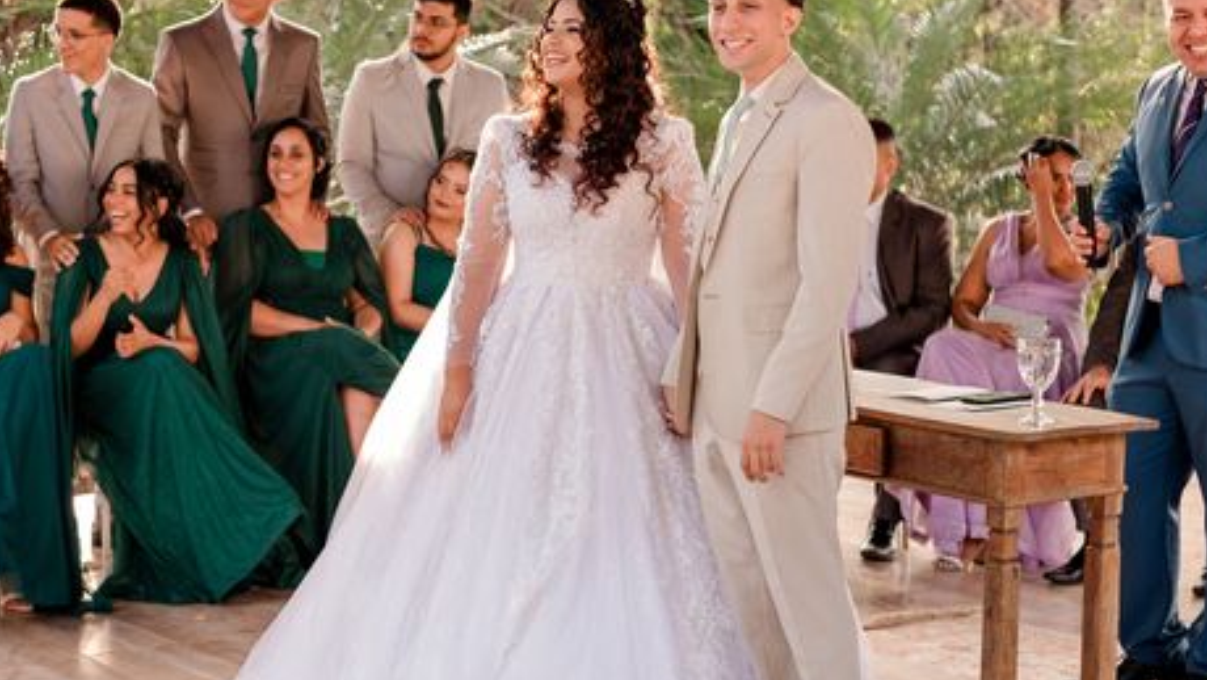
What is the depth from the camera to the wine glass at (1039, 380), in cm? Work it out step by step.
Opposite edges: (1039, 333), (1039, 429)
Actual size across the line of sight ≈ 18.0 cm
Size in the image = 429 - 333 = 96 px
Focal length ≈ 2510 px
Distance = focal length · actual size / size in the image = 2510 · 18.0 / 96 = 470.6 cm
